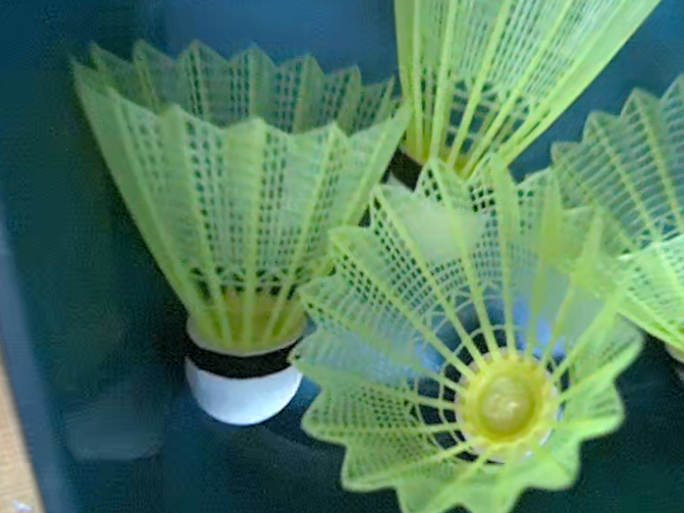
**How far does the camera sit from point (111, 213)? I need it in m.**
0.150m.

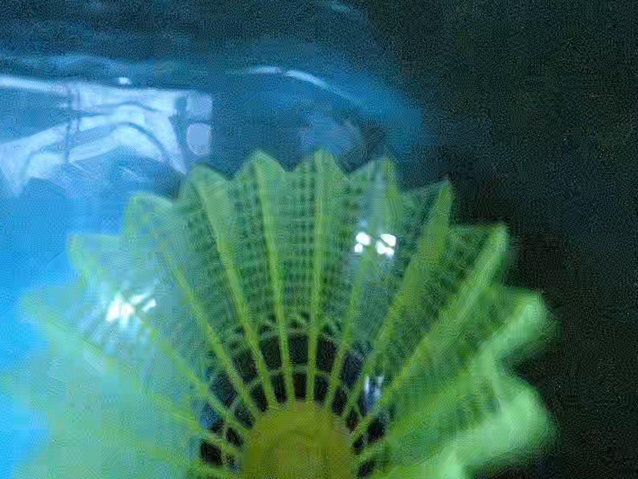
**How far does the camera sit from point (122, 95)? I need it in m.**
0.068m.

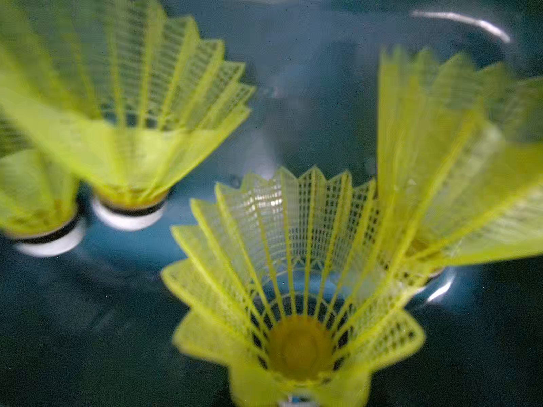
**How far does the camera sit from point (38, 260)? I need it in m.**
0.132m.

